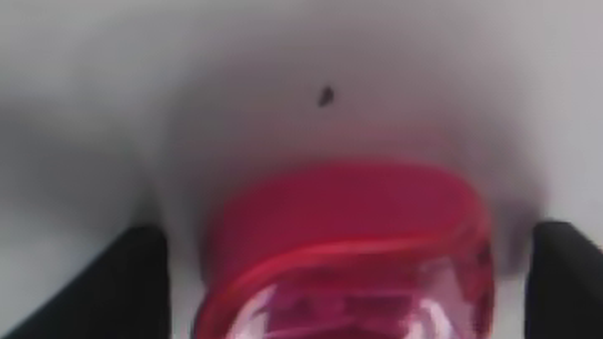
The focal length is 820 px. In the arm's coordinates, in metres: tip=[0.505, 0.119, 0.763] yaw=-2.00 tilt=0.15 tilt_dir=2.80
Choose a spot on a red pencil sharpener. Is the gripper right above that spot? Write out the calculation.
Red pencil sharpener: pixel (343, 323)
Where the gripper would land: (347, 282)
Gap right in the image ≈ -0.001 m
Gap up in the image ≈ 0.007 m, ignoring height (the point only appears below the landing spot because of the viewpoint)
Image right, in the arm's axes = (cos(yaw), sin(yaw)) = (cos(-2.00), sin(-2.00)) = (-0.416, -0.909)
Image up, in the arm's axes = (-sin(yaw), cos(yaw)) = (0.909, -0.416)
Move = gap right × image right + gap up × image up = -0.001 × (-0.416, -0.909) + 0.007 × (0.909, -0.416) = (0.007, -0.002) m
Target = tip + move = (0.505, 0.119) + (0.007, -0.002) = (0.512, 0.117) m
Length of the move = √(0.007² + (-0.002)²) = 0.007 m
Lined up (within 0.02 m)? 0.007 < 0.02, so yes
